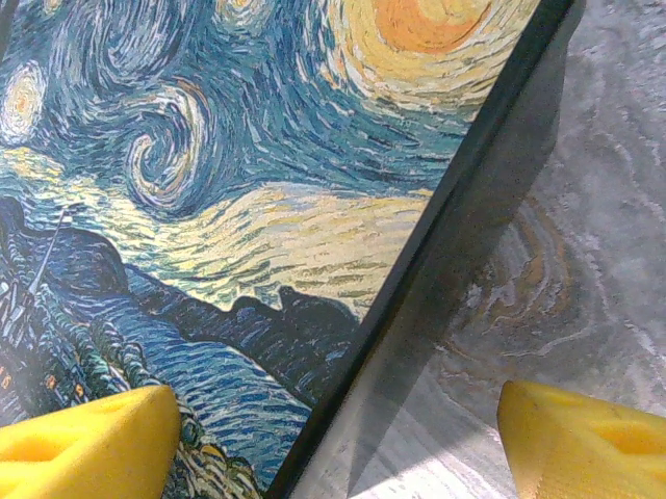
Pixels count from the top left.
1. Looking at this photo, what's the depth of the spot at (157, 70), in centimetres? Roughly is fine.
Depth: 11 cm.
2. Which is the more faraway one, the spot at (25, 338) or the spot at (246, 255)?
Looks like the spot at (25, 338).
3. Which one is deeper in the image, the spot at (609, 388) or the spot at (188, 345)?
The spot at (609, 388) is the more distant one.
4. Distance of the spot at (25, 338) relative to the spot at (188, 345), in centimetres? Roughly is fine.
They're about 6 cm apart.
